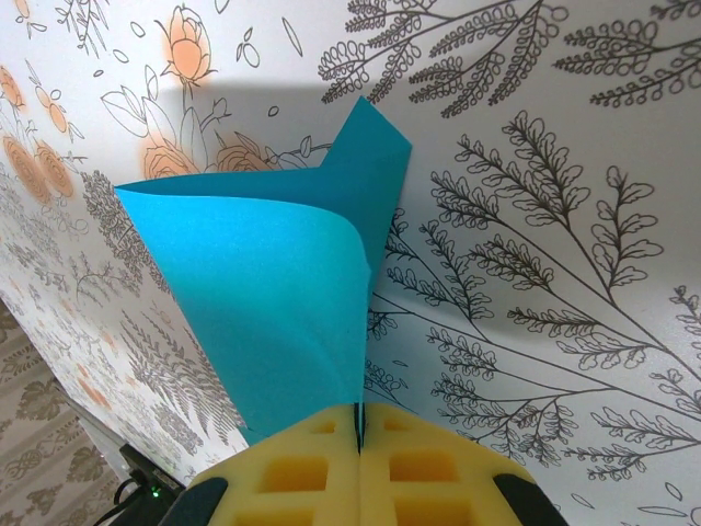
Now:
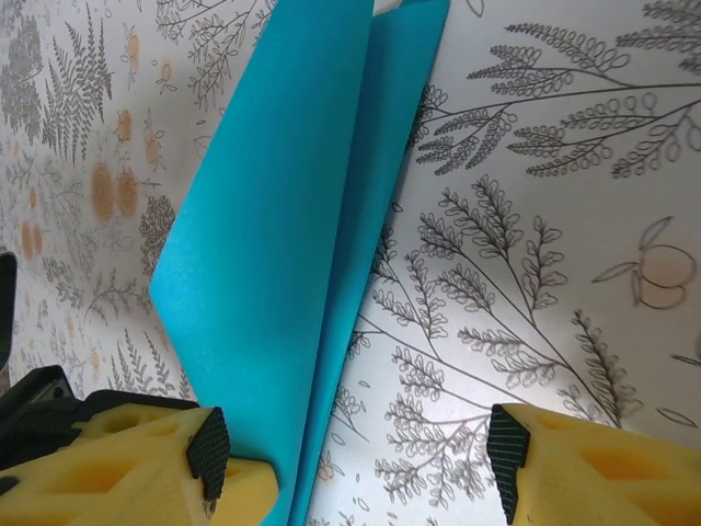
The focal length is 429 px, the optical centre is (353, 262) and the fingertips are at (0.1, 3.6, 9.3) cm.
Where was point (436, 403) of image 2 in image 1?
[491, 383]
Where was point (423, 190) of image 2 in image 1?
[428, 140]
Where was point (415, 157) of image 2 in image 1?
[407, 93]
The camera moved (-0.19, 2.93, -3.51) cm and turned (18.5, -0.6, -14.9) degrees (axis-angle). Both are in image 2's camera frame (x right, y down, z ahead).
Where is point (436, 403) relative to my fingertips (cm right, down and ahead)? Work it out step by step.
Same point in image 1: (491, 383)
Lens distortion: small
Without the rotation = (491, 383) rotated by (-18.5, 0.6, 14.9) degrees = (459, 594)
Parallax in y = 594 - 403 = 191 px
Pixels from centre = 594 - 262 = 332 px
Depth = (focal length · move down - pixels from centre · move ahead) / parallax = (429 · 2.93 - 332 · (-3.51)) / 191 = (1256.97 - (-1165.32)) / 191 = 2422.29 / 191 = 12.7 cm
Right of the camera = (x - centre x) · depth / focal length = (436 - 353) · 12.7 / 429 = 2.5 cm
Down from the camera = (y - centre y) · depth / focal length = (403 - 262) · 12.7 / 429 = 4.2 cm
From the fingertips = (right, down, depth) - fingertips = (2.5, 4.2, 12.7) - (0.1, 3.6, 9.3) = (2.4, 0.6, 3.4) cm
Between the fingers? no
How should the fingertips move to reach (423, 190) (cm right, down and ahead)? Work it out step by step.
Same point in image 1: (428, 140)
Lens distortion: small
Without the rotation = (428, 140) rotated by (-18.5, 0.6, 14.9) degrees = (441, 303)
Parallax in y = 303 - 190 = 113 px
Pixels from centre = 303 - 262 = 41 px
Depth = (focal length · move down - pixels from centre · move ahead) / parallax = (429 · 2.93 - 41 · (-3.51)) / 113 = (1256.97 - (-143.91)) / 113 = 1400.88 / 113 = 12.4 cm
Right of the camera = (x - centre x) · depth / focal length = (423 - 353) · 12.4 / 429 = 2.0 cm
Down from the camera = (y - centre y) · depth / focal length = (190 - 262) · 12.4 / 429 = -2.1 cm
From the fingertips = (right, down, depth) - fingertips = (2.0, -2.1, 12.4) - (0.1, 3.6, 9.3) = (1.9, -5.7, 3.1) cm
Between the fingers? no
